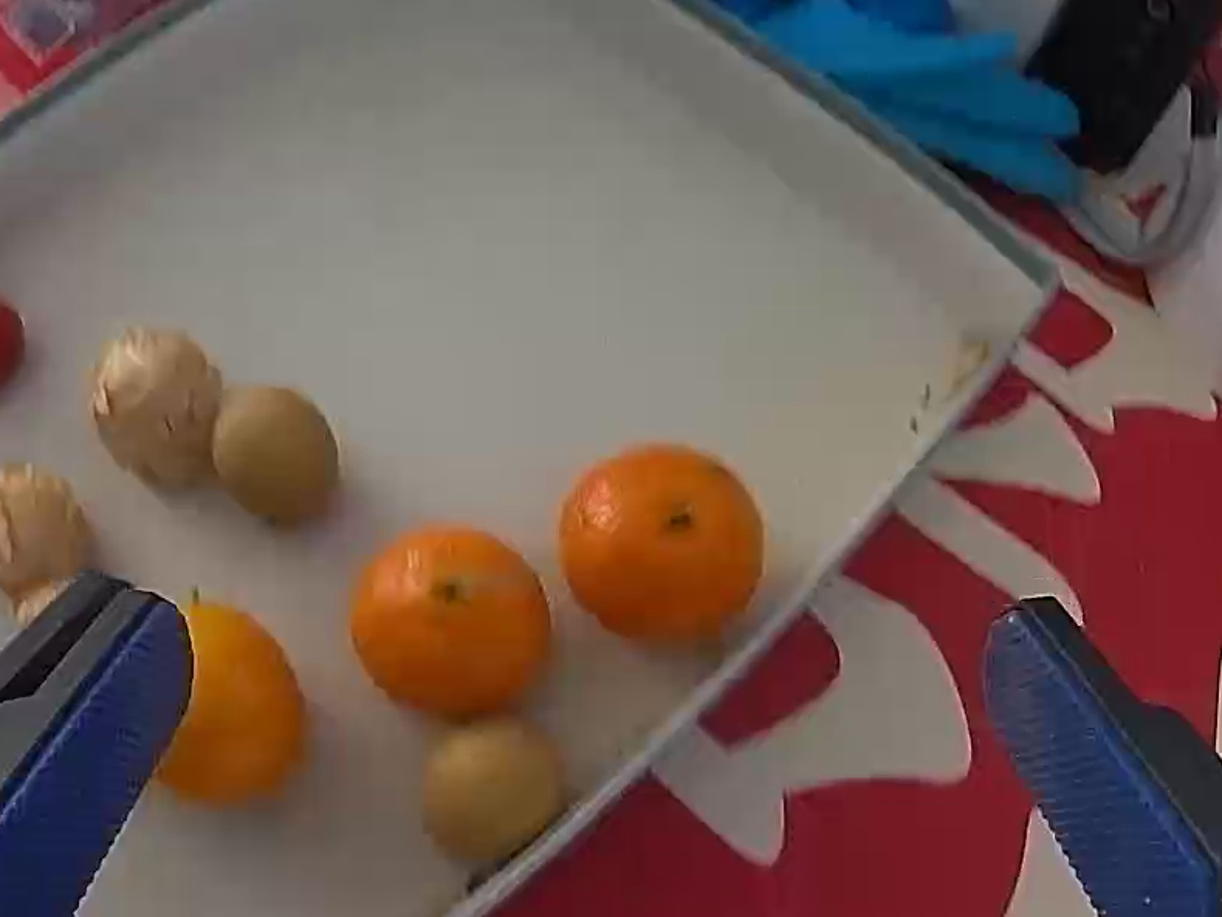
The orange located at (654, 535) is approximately 4 cm in width.
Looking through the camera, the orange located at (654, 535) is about 16 cm away.
